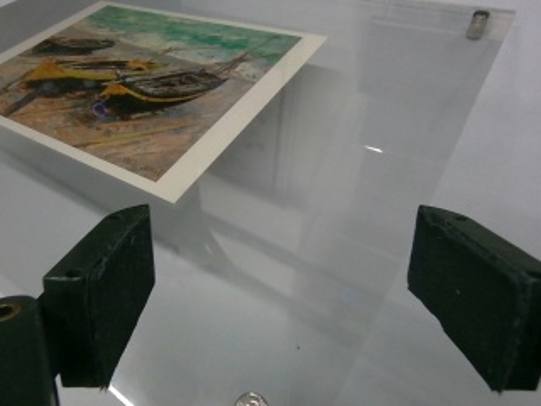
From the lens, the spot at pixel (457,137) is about 0.178 meters away.
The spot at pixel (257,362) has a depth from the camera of 0.146 meters.
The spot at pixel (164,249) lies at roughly 0.178 meters from the camera.
